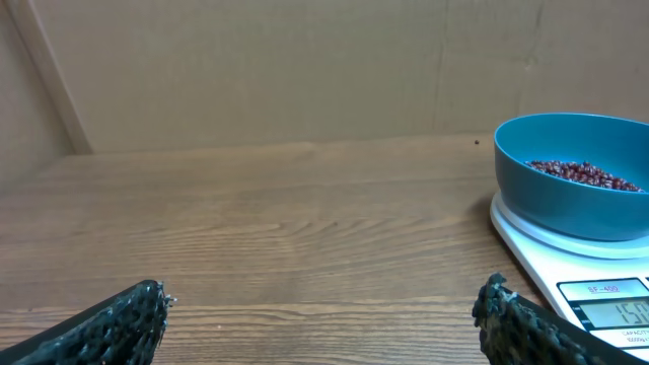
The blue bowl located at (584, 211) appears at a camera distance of 26.0 centimetres.
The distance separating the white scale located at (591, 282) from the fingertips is 27.9 centimetres.
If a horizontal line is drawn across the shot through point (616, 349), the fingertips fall above it.
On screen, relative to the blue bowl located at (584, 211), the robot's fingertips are lower.
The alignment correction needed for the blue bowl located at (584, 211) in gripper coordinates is 20.7 centimetres to the right and 6.2 centimetres down.
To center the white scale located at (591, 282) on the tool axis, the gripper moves 21.6 centimetres to the right and 11.6 centimetres down.
